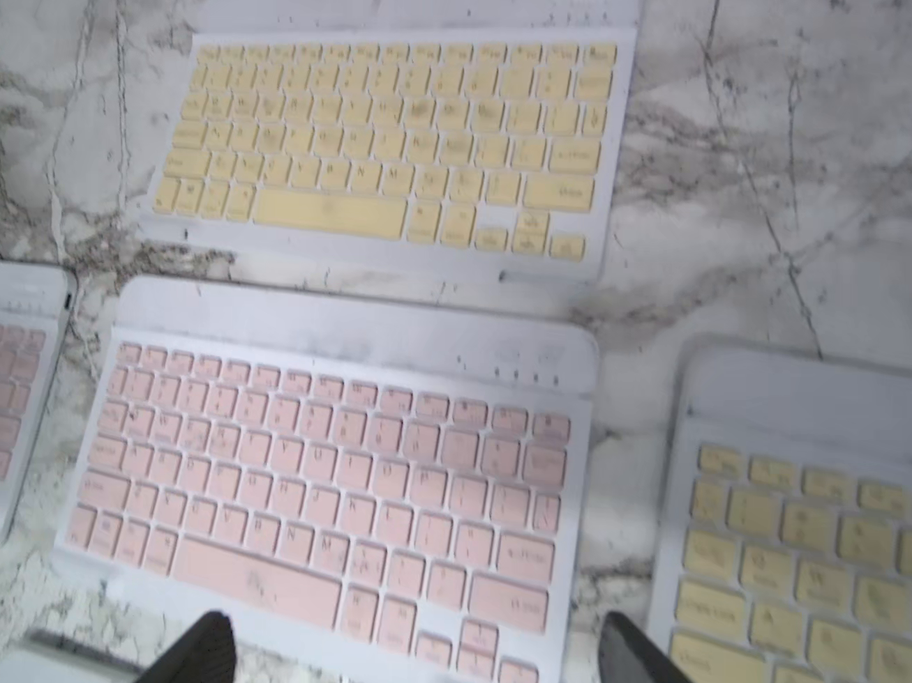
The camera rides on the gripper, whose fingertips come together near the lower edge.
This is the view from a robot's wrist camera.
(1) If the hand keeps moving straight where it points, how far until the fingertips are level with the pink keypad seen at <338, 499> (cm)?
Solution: Approx. 10.6 cm
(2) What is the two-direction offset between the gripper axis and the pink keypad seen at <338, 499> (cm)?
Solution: 3.7 cm left; 5.4 cm down
